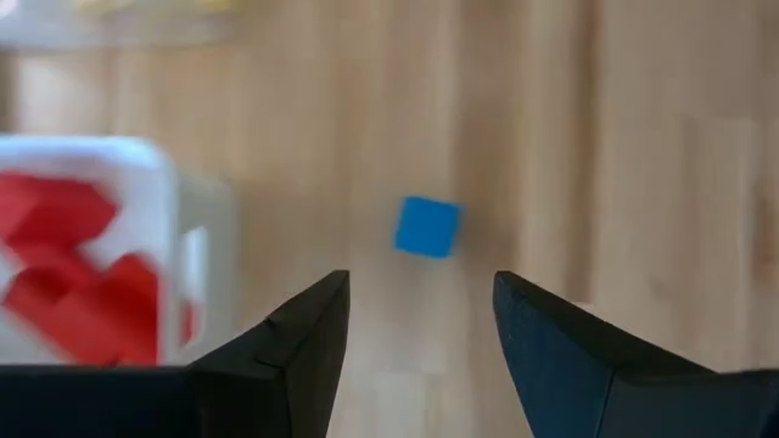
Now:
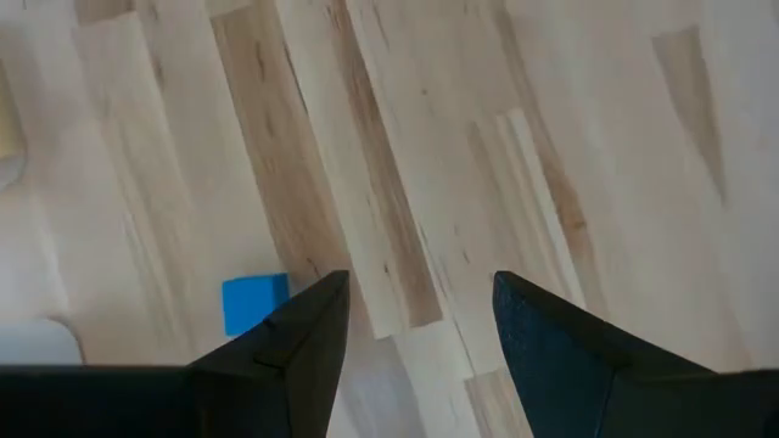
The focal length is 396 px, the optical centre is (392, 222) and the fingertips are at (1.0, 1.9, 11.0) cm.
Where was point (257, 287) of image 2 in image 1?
[434, 211]
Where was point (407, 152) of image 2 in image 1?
[615, 132]
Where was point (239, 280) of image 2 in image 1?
[418, 200]
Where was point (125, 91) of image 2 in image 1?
out of view
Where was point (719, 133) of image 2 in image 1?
out of view
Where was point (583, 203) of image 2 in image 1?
out of view
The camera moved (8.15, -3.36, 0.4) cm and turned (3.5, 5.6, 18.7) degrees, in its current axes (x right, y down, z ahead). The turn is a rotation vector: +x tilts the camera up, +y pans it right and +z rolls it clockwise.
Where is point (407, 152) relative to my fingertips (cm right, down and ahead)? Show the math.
Match in image 1: (615, 132)
Lens distortion: small
Without the rotation = (615, 132) rotated by (-3.5, -5.6, -18.7) degrees = (530, 104)
Parallax in x = 530 - 407 = 123 px
Pixels from centre = 530 - 392 = 138 px
Depth = (focal length * move right - pixels from centre * move ahead) / parallax = (396 * 8.15 - 138 * 0.4) / 123 = (3227.4 - 55.2) / 123 = 3172.2 / 123 = 25.8 cm
Right of the camera = (x - centre x) * depth / focal length = (407 - 392) * 25.8 / 396 = 1.0 cm
Down from the camera = (y - centre y) * depth / focal length = (152 - 222) * 25.8 / 396 = -4.6 cm
From the fingertips = (right, down, depth) - fingertips = (1.0, -4.6, 25.8) - (1.0, 1.9, 11.0) = (0.0, -6.5, 14.8) cm
Between the fingers? no
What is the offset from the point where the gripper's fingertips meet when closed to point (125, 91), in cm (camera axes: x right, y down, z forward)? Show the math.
Match in image 1: out of view, so can't triangulate
Estimated depth ~ 25.4 cm
Right of the camera ~ -17.3 cm
Down from the camera ~ -8.5 cm
From the fingertips = (right, down, depth) - fingertips = (-17.3, -8.5, 25.4) - (1.0, 1.9, 11.0) = (-18.3, -10.4, 14.4) cm
Between the fingers? no
